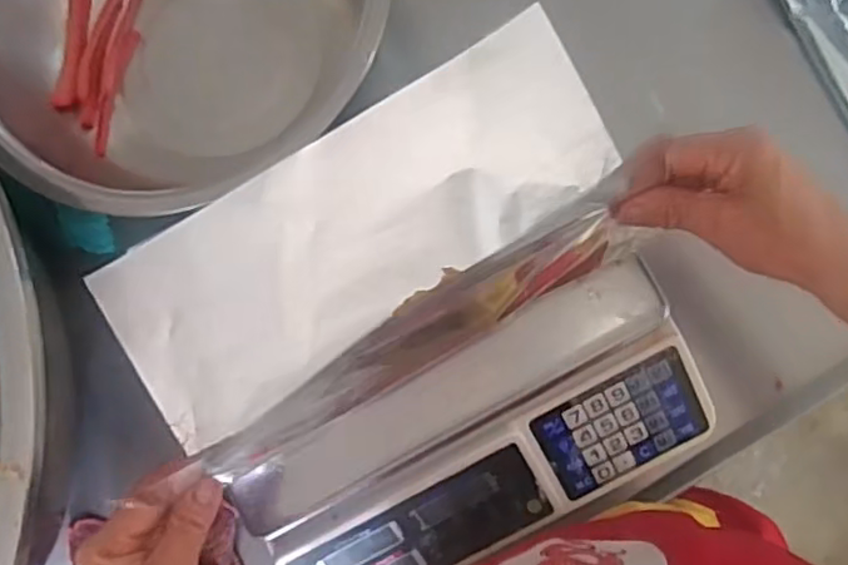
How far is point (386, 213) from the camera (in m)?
0.49
